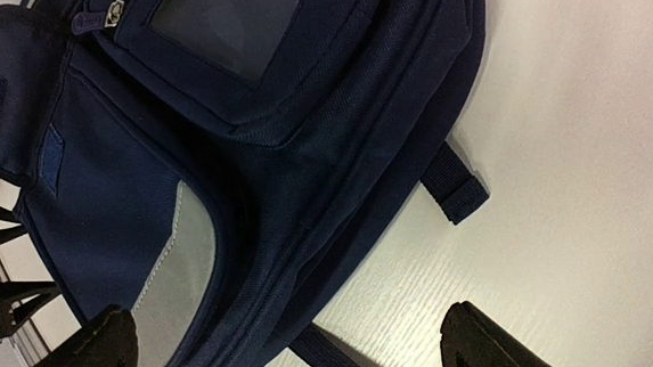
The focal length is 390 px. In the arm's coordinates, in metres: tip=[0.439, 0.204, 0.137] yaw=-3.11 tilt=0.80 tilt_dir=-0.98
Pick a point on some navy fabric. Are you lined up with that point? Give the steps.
Navy fabric: pixel (302, 158)
Where the gripper would land if lowered straight down: (410, 257)
Gap right in the picture ~ -0.018 m
Gap up in the picture ~ 0.050 m
Picture right, in the arm's axes = (cos(yaw), sin(yaw)) = (cos(-3.11), sin(-3.11)) = (-1.000, -0.032)
Picture up, in the arm's axes = (-sin(yaw), cos(yaw)) = (0.032, -1.000)
Move = gap right * picture right + gap up * picture up = -0.018 * (-1.000, -0.032) + 0.050 * (0.032, -1.000) = (0.020, -0.049) m
Goal = tip + move = (0.439, 0.204) + (0.020, -0.049) = (0.459, 0.155) m
Length of the move = sqrt(0.020**2 + (-0.049)**2) = 0.053 m
Lined up (within 0.02 m)? 0.053 >= 0.02, so no
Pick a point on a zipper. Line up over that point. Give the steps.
Zipper: pixel (84, 22)
Where the gripper would land if lowered straight down: (410, 257)
Gap right in the picture ~ -0.144 m
Gap up in the picture ~ 0.131 m
Picture right, in the arm's axes = (cos(yaw), sin(yaw)) = (cos(-3.11), sin(-3.11)) = (-1.000, -0.032)
Picture up, in the arm's axes = (-sin(yaw), cos(yaw)) = (0.032, -1.000)
Move = gap right * picture right + gap up * picture up = -0.144 * (-1.000, -0.032) + 0.131 * (0.032, -1.000) = (0.148, -0.126) m
Goal = tip + move = (0.439, 0.204) + (0.148, -0.126) = (0.587, 0.078) m
Length of the move = sqrt(0.148**2 + (-0.126)**2) = 0.194 m
Lined up already (within 0.02 m)? 0.194 >= 0.02, so no
